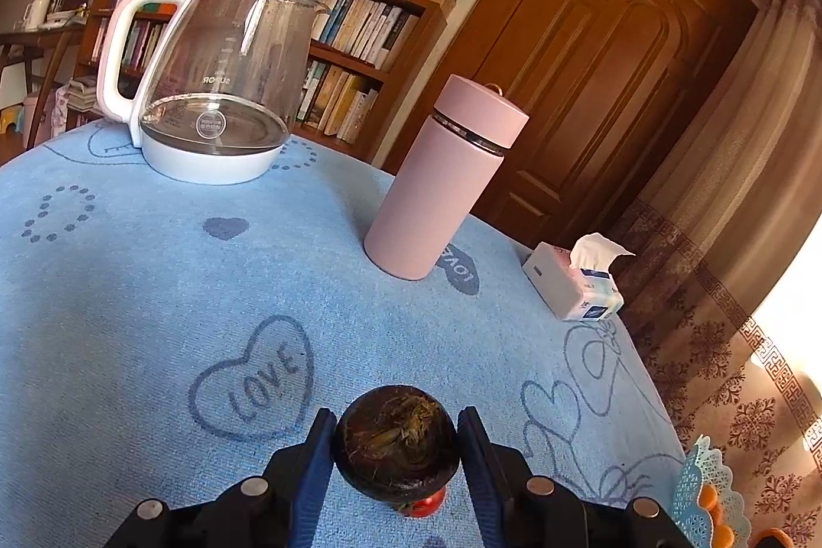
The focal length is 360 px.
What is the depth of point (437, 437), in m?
0.109
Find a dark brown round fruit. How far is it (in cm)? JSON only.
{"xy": [395, 439], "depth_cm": 10.6}
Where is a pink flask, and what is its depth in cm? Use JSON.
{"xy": [458, 151], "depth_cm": 22.1}
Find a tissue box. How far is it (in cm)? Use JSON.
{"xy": [576, 295], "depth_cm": 36.4}
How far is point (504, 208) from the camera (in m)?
1.196
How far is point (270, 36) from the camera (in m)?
0.209
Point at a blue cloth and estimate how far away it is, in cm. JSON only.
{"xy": [103, 300], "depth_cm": 14.6}
